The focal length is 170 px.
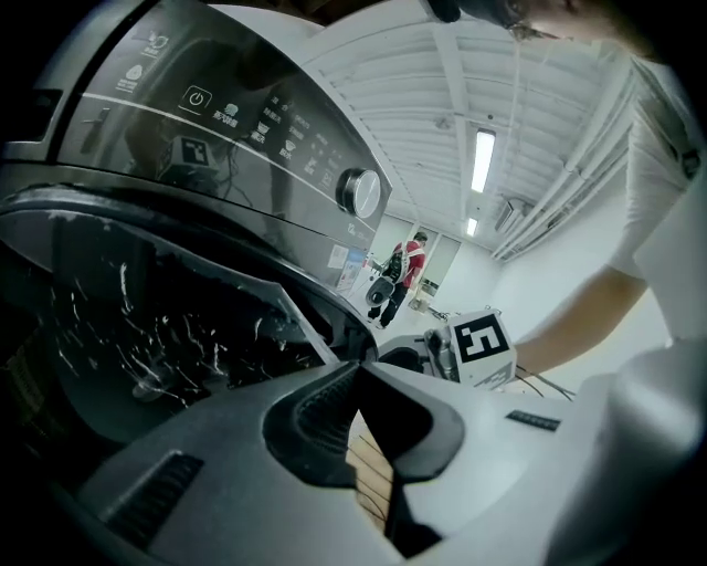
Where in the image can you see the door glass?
(167, 322)

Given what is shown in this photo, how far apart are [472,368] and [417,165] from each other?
11.817 ft

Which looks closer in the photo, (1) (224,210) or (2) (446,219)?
(1) (224,210)

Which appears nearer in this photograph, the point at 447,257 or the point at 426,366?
the point at 426,366

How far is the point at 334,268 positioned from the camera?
0.24 meters

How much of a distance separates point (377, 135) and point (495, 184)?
6.999 ft

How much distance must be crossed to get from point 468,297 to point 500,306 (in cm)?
93.8

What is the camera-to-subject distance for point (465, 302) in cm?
428.6

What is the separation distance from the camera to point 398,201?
15.647 feet

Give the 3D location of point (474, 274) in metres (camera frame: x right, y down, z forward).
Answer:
(3.475, -0.174, 4.317)

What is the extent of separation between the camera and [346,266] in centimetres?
27.0

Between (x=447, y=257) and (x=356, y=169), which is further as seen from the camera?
(x=447, y=257)

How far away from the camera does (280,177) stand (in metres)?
0.12

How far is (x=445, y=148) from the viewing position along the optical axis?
191.2 centimetres

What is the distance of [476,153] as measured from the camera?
132.4cm

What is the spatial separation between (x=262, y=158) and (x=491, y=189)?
3.47 metres

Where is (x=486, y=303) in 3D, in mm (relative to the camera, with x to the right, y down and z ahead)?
(3728, 656, 4050)

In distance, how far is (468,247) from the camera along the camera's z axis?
4.47 m
